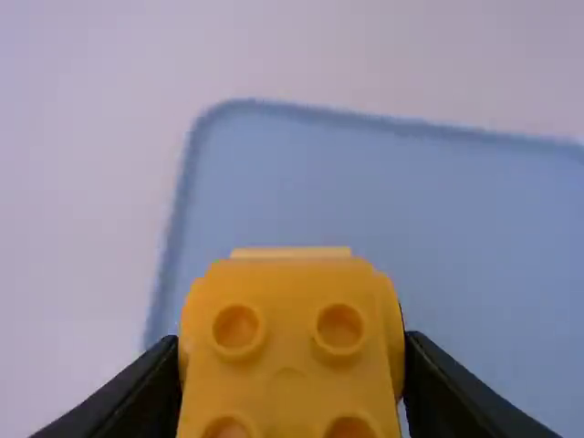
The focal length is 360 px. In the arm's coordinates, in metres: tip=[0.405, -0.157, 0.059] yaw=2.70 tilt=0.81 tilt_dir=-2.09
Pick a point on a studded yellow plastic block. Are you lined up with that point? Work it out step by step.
Studded yellow plastic block: at (290, 339)
Where the gripper would land if lowered vertically: (295, 354)
Error right in the picture ≈ -0.003 m
Error up in the picture ≈ 0.002 m
Picture right, in the arm's axes = (cos(yaw), sin(yaw)) = (cos(2.70), sin(2.70)) = (-0.904, 0.427)
Picture up, in the arm's axes = (-sin(yaw), cos(yaw)) = (-0.427, -0.904)
Move = error right * picture right + error up * picture up = -0.003 * (-0.904, 0.427) + 0.002 * (-0.427, -0.904) = (0.002, -0.003) m
Target = tip + move = (0.405, -0.157) + (0.002, -0.003) = (0.407, -0.160) m
Distance to move = sqrt(0.002^2 + (-0.003)^2) = 0.004 m
Lined up (within 0.02 m)? 0.004 < 0.02, so yes
